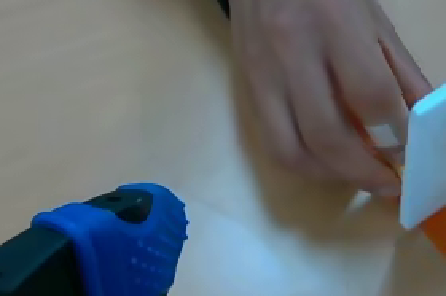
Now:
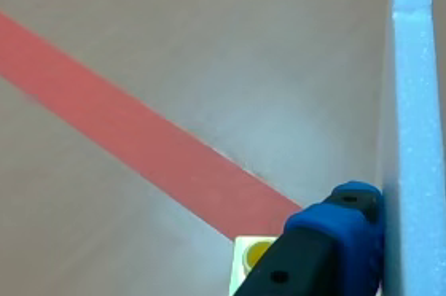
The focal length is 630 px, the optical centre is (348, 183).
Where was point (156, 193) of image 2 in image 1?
hidden
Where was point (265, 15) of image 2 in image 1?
[403, 29]
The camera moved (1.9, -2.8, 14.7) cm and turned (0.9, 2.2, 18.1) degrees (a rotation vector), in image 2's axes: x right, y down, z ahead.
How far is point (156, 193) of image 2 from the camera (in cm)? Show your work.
In image 1: hidden, so can't triangulate
Depth by eye ~ 17.9 cm
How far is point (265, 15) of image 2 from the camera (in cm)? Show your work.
In image 1: (403, 29)
Lens distortion: small
With the camera's turn undone = (403, 29) rotated by (-0.9, -2.2, -18.1) degrees = (330, 34)
Parallax in x = 330 - 265 = 65 px
Pixels from centre = 330 - 348 = -18 px
Depth = (focal length * move right - pixels from centre * move ahead) / parallax = (630 * 1.9 - (-18) * 14.7) / 65 = (1197 - (-264.6)) / 65 = 1461.6 / 65 = 22.5 cm
